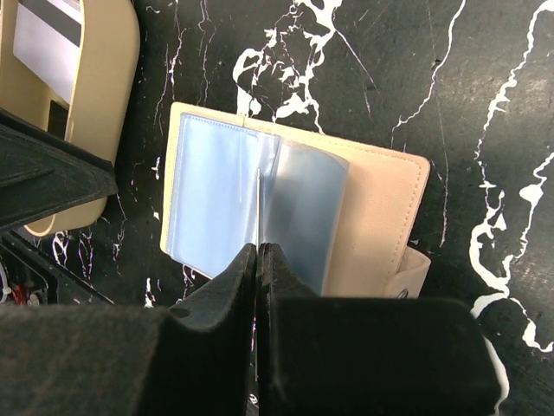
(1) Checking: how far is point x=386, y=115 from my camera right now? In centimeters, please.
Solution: 15.3
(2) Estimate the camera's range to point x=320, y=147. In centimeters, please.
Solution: 16.8
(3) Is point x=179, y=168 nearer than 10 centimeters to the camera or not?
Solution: no
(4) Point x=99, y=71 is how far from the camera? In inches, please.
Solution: 8.0
